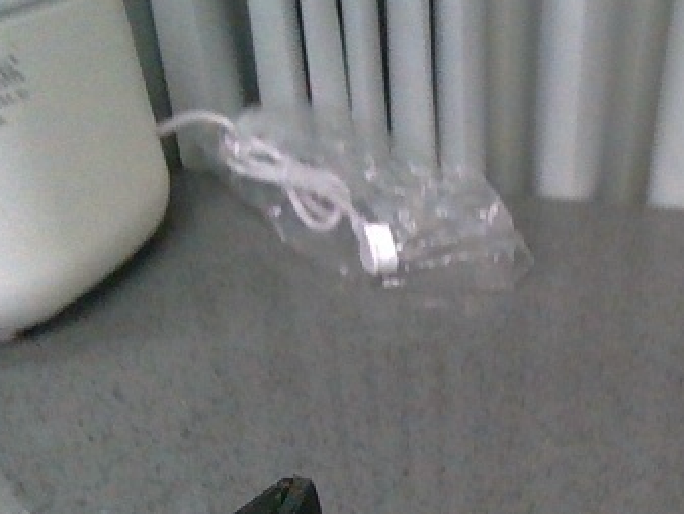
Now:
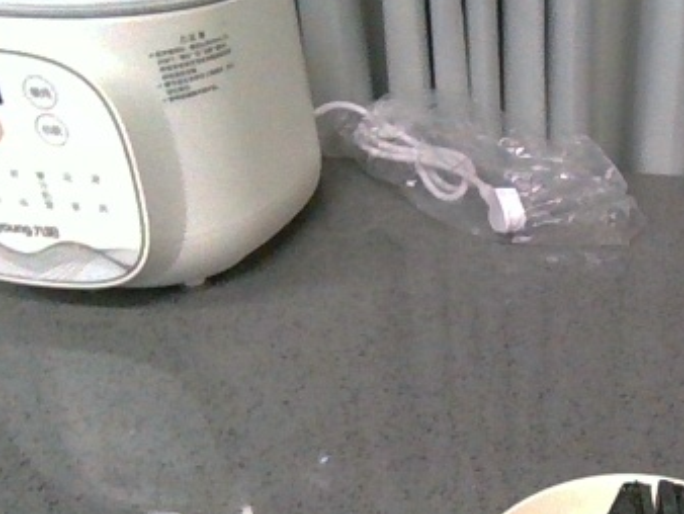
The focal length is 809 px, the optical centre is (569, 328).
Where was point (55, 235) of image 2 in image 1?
out of view
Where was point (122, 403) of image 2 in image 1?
out of view
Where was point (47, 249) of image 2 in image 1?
out of view
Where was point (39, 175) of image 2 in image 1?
out of view
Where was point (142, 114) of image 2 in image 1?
out of view
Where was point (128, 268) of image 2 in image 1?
out of view
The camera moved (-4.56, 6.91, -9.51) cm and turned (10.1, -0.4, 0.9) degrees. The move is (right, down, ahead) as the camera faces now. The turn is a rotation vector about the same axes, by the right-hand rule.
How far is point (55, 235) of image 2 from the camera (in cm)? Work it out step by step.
Same point in image 1: out of view, so can't triangulate
Depth by eye ~ 44.0 cm
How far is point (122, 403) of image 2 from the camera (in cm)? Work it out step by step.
Same point in image 1: out of view, so can't triangulate
Depth by eye ~ 40.5 cm
